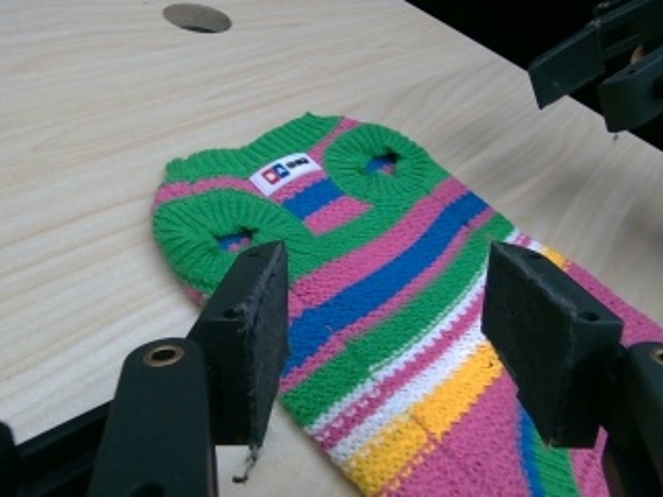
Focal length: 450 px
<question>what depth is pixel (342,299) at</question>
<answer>184 millimetres</answer>
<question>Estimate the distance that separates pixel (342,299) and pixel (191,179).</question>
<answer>90 millimetres</answer>
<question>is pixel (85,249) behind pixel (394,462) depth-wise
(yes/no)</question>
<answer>Yes</answer>
